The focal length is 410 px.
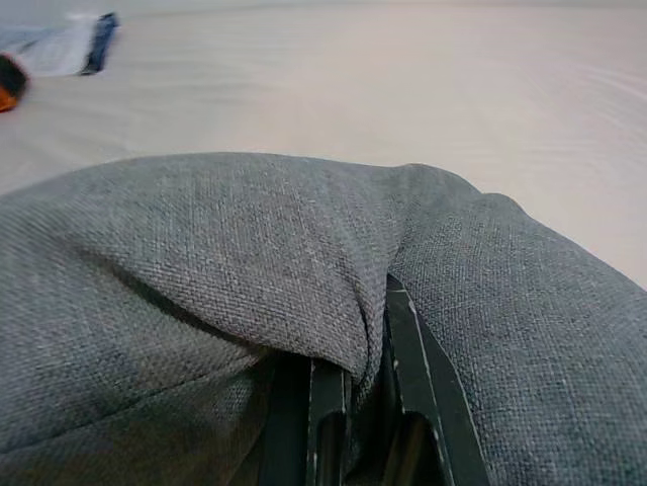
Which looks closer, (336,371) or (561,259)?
(336,371)

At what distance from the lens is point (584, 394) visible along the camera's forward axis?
7.2cm

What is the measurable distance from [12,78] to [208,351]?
851 mm

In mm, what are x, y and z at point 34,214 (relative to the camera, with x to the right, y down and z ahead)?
(-53, -5, 74)

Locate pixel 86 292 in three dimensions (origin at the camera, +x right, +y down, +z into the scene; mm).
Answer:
(-41, 8, 69)

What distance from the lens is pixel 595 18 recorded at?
0.91 m

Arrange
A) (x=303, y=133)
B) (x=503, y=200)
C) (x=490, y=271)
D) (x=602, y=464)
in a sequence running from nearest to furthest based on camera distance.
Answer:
(x=602, y=464) → (x=490, y=271) → (x=503, y=200) → (x=303, y=133)

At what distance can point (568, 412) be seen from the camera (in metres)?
0.07

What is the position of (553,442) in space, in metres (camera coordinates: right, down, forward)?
(0.038, 0.034, 0.068)

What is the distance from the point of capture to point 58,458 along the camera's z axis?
2.57 inches

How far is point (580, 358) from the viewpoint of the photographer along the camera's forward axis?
7.7 cm

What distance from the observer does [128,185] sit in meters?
0.09

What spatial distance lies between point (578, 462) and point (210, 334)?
6.4 cm

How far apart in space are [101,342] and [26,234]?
0.080 feet

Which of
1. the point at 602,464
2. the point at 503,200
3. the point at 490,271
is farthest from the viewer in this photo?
the point at 503,200

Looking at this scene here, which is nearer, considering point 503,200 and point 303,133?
point 503,200

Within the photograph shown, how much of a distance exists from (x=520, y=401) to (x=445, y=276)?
34mm

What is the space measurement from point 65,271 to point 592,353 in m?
0.10

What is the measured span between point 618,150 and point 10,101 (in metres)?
0.98

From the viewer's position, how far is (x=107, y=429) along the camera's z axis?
0.225 feet

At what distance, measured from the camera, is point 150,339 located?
69 millimetres

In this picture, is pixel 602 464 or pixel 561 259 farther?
pixel 561 259

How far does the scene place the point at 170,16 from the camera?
33.78 inches
